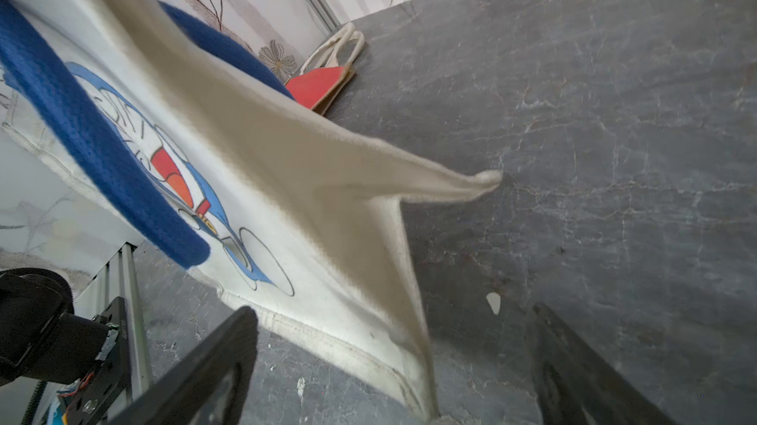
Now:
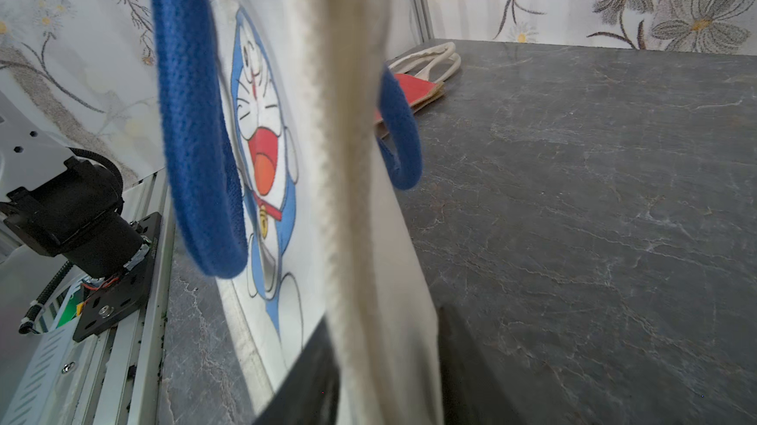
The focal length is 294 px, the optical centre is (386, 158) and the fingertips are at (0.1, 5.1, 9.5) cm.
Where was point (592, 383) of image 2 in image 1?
[499, 251]
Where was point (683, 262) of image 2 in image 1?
[550, 128]
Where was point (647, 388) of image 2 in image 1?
[536, 235]
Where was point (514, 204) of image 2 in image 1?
[425, 141]
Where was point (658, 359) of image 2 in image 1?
[541, 210]
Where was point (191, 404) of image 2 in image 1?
out of view
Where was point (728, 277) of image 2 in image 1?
[581, 125]
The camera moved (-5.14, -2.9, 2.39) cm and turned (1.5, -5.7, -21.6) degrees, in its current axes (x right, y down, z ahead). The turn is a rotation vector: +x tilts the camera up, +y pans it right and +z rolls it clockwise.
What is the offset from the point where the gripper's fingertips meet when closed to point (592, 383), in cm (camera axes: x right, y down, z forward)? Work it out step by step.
In image 1: (499, 251)
Lens distortion: small
Corrected for the turn = (499, 251) rotated by (-1.5, 5.7, 21.6) degrees = (488, 306)
Disparity in x = 488 - 592 = -104 px
Pixels from centre = 488 - 386 = 102 px
Depth = (focal length * move right - pixels from centre * move ahead) / disparity = (294 * (-5.14) - 102 * 2.39) / (-104) = (-1511.16 - 243.78) / (-104) = -1754.94 / (-104) = 16.9 cm
Right of the camera ≈ 11.9 cm
Down from the camera ≈ 12.2 cm
From the fingertips = (right, down, depth) - fingertips = (11.9, 12.2, 16.9) - (0.1, 5.1, 9.5) = (11.8, 7.1, 7.4) cm
Would the fingertips close on that exact spot? no
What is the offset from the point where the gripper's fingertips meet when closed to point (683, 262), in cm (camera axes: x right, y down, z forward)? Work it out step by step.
In image 1: (550, 128)
Lens distortion: small
Corrected for the turn = (550, 128) rotated by (-1.5, 5.7, 21.6) degrees = (588, 206)
Disparity in x = 588 - 683 = -95 px
Pixels from centre = 588 - 386 = 202 px
Depth = (focal length * move right - pixels from centre * move ahead) / disparity = (294 * (-5.14) - 202 * 2.39) / (-95) = (-1511.16 - 482.78) / (-95) = -1993.94 / (-95) = 21.0 cm
Right of the camera ≈ 21.3 cm
Down from the camera ≈ 7.0 cm
From the fingertips = (right, down, depth) - fingertips = (21.3, 7.0, 21.0) - (0.1, 5.1, 9.5) = (21.2, 1.9, 11.5) cm
Would the fingertips close on that exact spot? no
